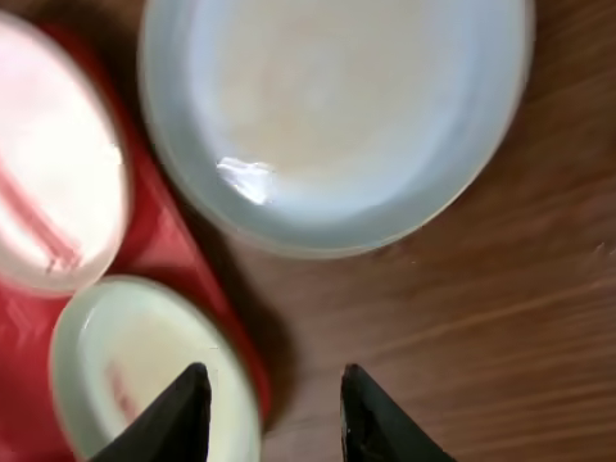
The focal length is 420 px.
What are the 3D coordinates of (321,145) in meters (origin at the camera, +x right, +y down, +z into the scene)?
(0.006, -0.044, 0.215)

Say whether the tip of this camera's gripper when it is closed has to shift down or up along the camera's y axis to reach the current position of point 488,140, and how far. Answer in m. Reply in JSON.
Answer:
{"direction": "up", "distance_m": 0.074}

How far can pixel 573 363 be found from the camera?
0.700 ft

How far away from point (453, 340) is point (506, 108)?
0.120 m

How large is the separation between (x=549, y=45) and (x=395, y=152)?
74 millimetres

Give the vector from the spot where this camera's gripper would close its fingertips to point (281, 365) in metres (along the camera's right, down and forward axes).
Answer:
(-0.009, 0.052, 0.172)

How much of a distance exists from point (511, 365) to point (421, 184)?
0.107 metres

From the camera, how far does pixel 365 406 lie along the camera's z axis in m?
0.073

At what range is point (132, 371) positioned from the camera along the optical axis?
304mm

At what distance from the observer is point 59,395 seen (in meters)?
0.309

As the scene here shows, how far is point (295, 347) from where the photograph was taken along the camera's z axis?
0.259 meters

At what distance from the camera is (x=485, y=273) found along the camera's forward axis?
21.3 centimetres

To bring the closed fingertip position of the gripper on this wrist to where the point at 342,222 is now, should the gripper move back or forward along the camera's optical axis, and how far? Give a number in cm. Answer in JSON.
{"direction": "forward", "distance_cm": 12.5}

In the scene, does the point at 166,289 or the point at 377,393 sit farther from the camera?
the point at 166,289

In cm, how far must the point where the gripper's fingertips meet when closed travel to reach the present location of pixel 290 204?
14.2

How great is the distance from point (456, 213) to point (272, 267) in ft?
0.347

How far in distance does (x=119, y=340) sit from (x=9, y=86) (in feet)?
0.621

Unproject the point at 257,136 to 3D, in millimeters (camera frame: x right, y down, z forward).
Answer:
(-28, -51, 223)

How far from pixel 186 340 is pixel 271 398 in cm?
6.9

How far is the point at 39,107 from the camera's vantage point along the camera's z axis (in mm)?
255

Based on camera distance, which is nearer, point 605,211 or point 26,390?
point 605,211

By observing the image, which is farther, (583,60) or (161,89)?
(161,89)

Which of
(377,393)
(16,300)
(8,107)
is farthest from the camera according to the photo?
(16,300)

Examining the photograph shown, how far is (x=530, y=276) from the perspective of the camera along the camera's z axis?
0.681ft

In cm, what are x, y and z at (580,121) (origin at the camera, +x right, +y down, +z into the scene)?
(11.5, -4.6, 18.4)

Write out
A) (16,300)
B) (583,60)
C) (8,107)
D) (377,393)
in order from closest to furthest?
(377,393)
(583,60)
(8,107)
(16,300)

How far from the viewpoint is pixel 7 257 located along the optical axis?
30.0cm
